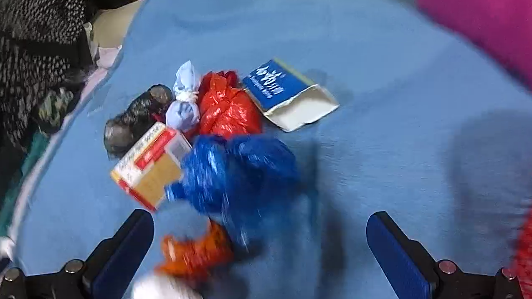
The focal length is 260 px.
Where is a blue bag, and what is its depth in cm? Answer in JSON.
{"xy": [241, 171], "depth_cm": 18.6}
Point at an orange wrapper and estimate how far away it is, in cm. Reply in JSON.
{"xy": [196, 253], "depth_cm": 18.5}
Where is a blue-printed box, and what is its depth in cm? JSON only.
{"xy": [287, 96], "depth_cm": 22.7}
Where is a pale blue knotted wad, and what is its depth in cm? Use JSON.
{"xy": [183, 109], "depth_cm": 24.7}
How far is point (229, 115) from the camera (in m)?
0.237
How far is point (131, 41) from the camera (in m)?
0.579
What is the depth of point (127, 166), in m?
0.239
